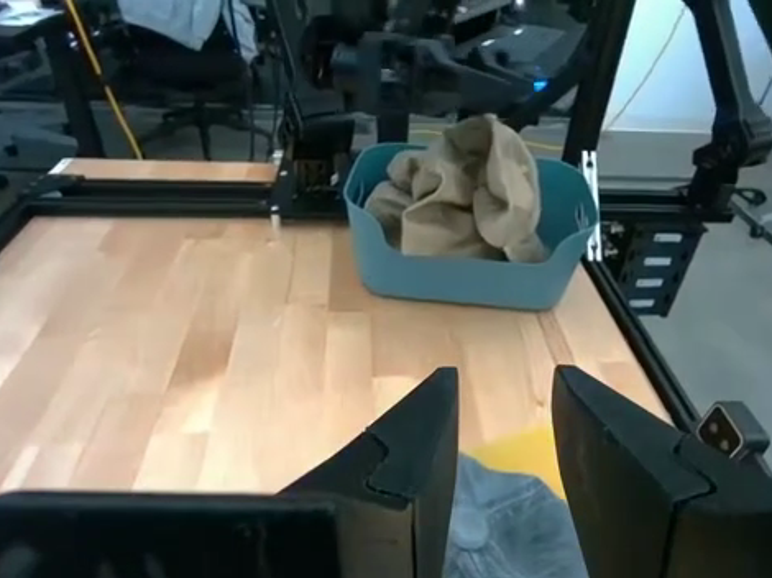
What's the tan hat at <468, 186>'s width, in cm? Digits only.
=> 19
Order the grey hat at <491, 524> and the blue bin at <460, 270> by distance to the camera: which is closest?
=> grey hat
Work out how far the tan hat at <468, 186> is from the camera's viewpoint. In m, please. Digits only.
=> 0.57
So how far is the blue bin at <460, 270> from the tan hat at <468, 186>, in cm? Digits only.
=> 9
